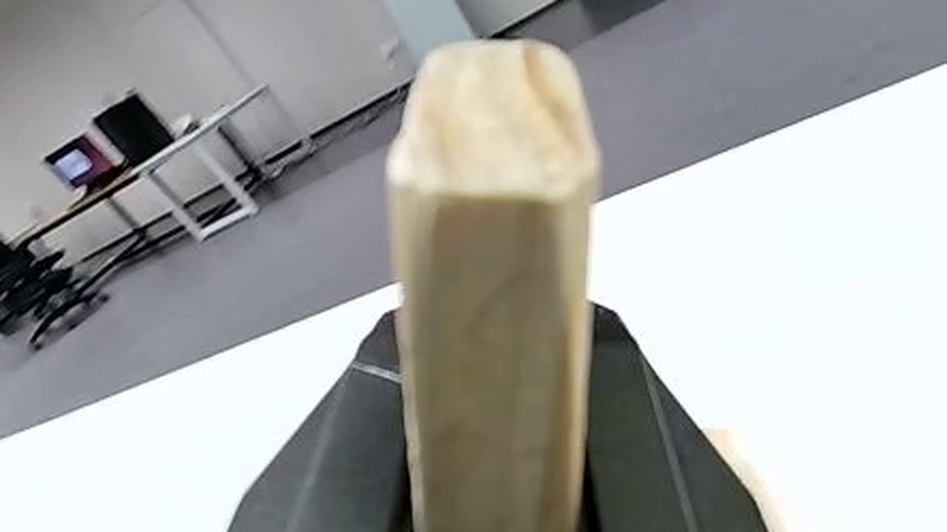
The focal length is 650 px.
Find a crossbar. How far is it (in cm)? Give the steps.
Pixel: (490, 355)
Edge pixels: (402, 388), (586, 388)
Size in the image = 586 - 402 = 184 px
True size ≈ 1.6 cm
Distance from the camera = focal length · true size / size in the image = 650 · 1.6 / 184 = 5.7 cm
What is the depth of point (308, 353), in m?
0.502
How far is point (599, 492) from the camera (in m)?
0.061
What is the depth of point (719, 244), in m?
0.345
